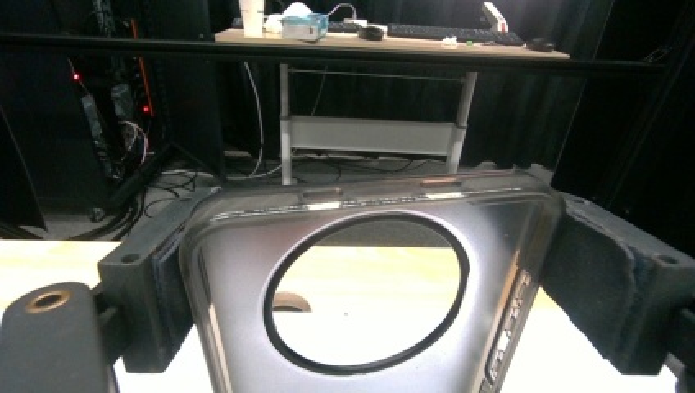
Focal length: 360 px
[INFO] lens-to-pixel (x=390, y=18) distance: 1511 mm.
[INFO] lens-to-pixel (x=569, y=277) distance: 86 mm.
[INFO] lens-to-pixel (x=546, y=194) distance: 78 mm.
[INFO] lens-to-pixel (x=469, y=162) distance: 2030 mm.
